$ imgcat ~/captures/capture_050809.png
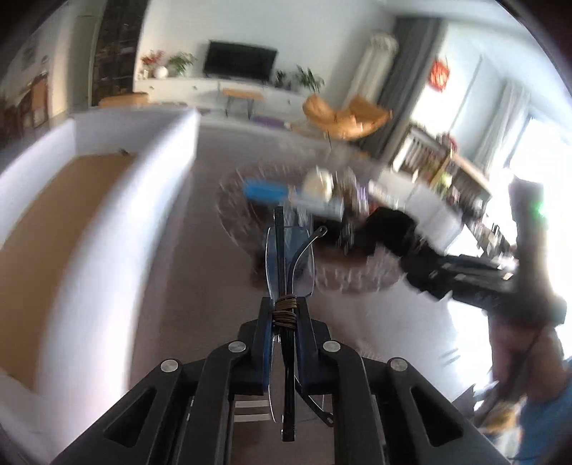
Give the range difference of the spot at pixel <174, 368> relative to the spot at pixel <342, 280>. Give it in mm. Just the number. -228
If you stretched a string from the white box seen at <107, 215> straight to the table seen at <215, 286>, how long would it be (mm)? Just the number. 138
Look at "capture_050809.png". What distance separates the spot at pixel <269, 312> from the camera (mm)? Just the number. 106
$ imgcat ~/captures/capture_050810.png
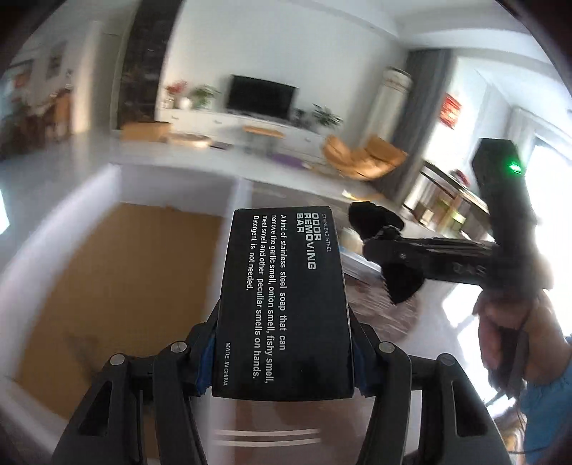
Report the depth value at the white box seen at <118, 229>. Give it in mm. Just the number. 369
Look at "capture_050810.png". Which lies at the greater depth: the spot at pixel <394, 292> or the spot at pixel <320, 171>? spot at pixel <320, 171>
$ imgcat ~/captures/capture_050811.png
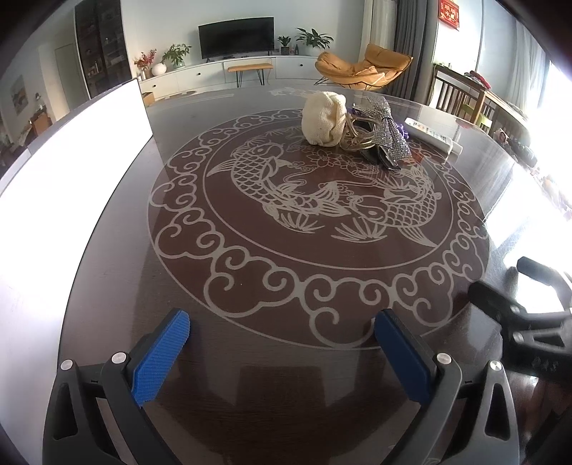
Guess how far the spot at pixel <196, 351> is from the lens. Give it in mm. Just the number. 103
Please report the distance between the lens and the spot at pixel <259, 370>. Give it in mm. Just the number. 99
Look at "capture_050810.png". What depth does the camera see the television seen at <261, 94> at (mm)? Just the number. 2421
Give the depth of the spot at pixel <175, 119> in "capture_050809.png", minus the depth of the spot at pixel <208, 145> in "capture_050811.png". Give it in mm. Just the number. 67
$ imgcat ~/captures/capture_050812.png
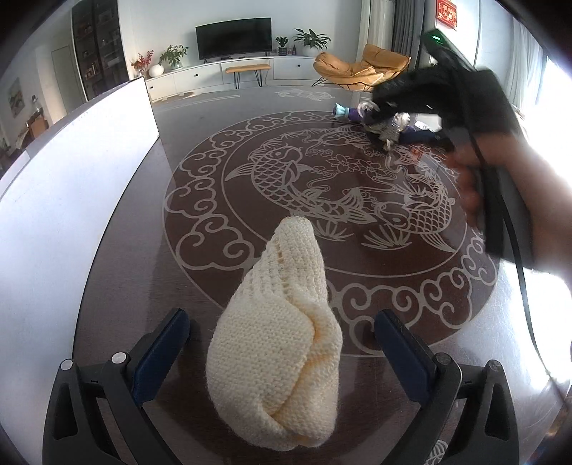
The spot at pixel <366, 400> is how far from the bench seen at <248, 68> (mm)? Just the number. 2672
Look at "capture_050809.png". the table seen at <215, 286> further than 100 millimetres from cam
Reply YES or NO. YES.
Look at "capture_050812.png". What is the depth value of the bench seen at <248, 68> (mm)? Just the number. 1794
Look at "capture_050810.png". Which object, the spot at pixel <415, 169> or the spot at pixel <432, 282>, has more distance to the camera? spot at pixel <415, 169>
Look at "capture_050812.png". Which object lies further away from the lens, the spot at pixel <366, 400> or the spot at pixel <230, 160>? spot at pixel <230, 160>
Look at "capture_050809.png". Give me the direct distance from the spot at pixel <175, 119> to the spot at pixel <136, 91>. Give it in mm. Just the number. 3035
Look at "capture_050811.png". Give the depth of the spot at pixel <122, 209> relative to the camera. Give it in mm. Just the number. 170
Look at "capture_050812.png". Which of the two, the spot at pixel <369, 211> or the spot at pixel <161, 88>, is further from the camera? spot at pixel <161, 88>
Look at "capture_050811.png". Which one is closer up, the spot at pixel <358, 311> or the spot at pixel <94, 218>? spot at pixel <358, 311>
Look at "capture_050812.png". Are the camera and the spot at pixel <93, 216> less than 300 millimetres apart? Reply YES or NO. YES.
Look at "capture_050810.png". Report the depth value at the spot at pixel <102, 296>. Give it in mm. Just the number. 256
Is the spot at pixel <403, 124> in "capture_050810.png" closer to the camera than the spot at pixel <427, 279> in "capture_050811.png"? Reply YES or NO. NO.
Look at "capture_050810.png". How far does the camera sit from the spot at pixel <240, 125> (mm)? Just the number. 2541
